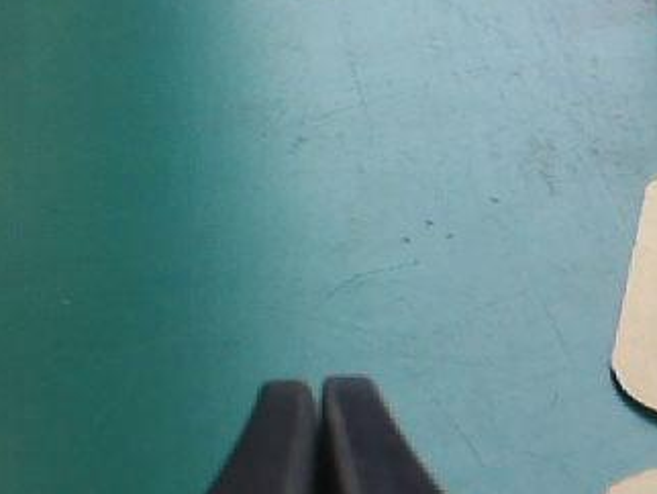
**Question:** Pixel (156,443) or pixel (47,207), which one's closer? Tell me briefly.
**Answer:** Pixel (156,443) is nearer.

**Question:** How far off is pixel (351,356) from pixel (215,21)? Report lengths in millimetres. Tell me briefly.
**Answer:** About 243 mm, straight-line.

**Question:** From pixel (47,207), how far is pixel (380,221)? Report lengths in millimetres. Tell me briefly.
**Answer:** Roughly 139 mm.

**Question:** At what distance from the camera does pixel (641,356) appear? Report lengths in millimetres. Tell me briefly.
**Answer:** 345 mm or so.

